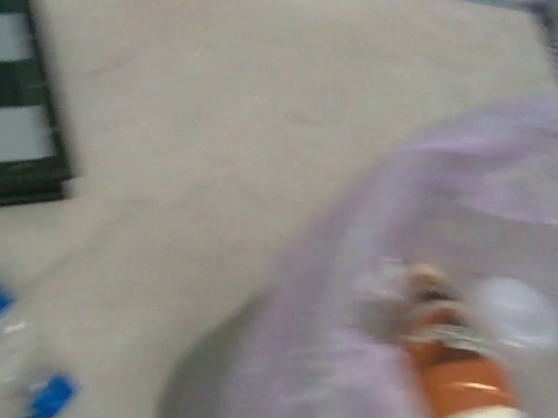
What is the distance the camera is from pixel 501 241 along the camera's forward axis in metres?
0.324

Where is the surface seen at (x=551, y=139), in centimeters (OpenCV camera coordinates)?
(11.5, -2.9, 26.4)

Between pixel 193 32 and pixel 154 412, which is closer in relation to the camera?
pixel 154 412

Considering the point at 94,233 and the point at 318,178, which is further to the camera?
the point at 318,178

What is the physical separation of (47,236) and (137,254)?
70 mm

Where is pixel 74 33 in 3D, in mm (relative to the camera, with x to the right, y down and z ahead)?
(-177, -151, 507)

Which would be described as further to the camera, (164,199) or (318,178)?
(318,178)

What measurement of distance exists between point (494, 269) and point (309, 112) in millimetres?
295

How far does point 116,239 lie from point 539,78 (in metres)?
0.604

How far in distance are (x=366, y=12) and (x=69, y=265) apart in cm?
45.0

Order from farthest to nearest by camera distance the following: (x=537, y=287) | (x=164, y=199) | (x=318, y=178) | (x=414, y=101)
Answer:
(x=414, y=101)
(x=318, y=178)
(x=164, y=199)
(x=537, y=287)

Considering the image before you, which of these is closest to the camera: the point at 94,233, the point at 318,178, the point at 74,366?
the point at 74,366

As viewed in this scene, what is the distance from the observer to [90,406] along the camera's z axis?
39.5 centimetres

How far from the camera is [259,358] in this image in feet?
0.664

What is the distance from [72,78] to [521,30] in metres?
0.603

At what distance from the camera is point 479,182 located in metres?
0.275

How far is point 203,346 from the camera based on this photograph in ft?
1.479

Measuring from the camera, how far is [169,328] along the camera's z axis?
17.47 inches

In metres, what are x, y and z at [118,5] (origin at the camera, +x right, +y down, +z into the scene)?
(-0.147, -0.185, 0.540)

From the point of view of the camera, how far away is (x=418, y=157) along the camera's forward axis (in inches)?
8.66

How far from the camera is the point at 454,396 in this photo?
265mm

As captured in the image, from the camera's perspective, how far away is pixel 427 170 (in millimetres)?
231

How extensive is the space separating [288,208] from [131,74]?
182 millimetres
